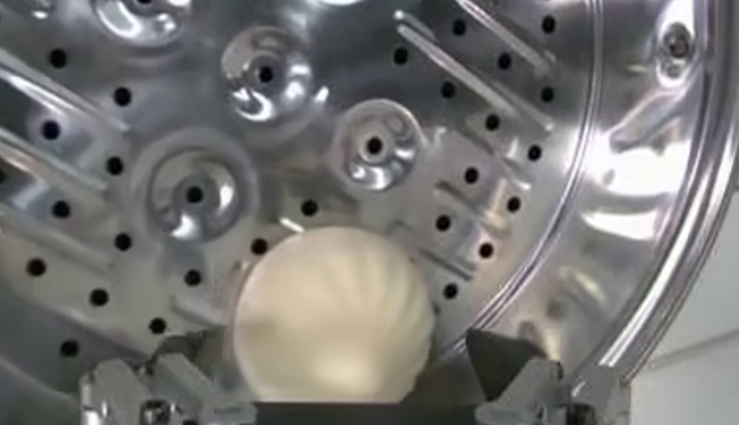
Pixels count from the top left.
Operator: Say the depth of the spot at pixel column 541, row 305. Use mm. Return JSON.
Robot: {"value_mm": 275}
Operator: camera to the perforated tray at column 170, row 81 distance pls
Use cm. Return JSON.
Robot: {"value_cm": 22.4}
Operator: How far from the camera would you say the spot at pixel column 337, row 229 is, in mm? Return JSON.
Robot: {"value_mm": 241}
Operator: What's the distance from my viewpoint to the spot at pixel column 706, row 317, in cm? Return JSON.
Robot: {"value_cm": 55.0}
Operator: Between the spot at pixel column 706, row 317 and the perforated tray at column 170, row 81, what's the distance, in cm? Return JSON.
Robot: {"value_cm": 48.9}
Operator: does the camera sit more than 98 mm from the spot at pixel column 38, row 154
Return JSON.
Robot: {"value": true}
